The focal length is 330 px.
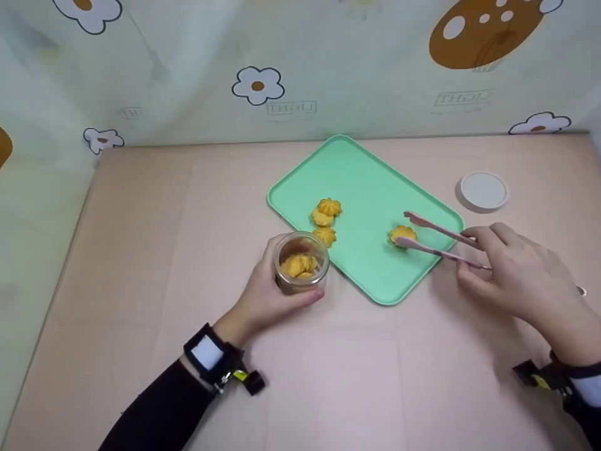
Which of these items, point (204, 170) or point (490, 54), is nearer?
point (490, 54)

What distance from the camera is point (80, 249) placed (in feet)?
1.92

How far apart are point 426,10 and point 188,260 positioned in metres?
0.52

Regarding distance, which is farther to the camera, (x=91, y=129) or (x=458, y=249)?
(x=91, y=129)

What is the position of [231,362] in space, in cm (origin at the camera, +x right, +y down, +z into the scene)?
(-9.9, 19.4, 45.9)

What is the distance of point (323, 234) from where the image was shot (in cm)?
58.3

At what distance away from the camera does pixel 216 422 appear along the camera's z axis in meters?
0.47

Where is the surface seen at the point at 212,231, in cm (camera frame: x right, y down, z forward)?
(-16.9, 1.1, 61.1)

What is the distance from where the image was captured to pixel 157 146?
2.288 ft

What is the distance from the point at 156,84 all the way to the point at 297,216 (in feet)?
1.11

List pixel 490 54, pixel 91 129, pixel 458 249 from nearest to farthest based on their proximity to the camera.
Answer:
1. pixel 490 54
2. pixel 458 249
3. pixel 91 129

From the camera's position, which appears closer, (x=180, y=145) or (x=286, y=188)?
(x=286, y=188)

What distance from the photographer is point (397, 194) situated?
62.6 cm

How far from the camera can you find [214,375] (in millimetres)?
453

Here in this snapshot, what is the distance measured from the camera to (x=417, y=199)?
24.46 inches

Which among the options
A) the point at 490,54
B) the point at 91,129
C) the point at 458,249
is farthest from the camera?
the point at 91,129

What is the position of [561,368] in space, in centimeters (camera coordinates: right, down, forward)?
(30.1, 16.5, 41.0)

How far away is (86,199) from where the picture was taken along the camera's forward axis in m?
0.64

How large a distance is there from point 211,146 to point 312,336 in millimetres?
449

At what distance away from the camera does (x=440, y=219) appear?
1.962 feet

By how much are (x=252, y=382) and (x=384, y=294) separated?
246mm

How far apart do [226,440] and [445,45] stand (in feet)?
2.09

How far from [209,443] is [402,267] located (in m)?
0.40
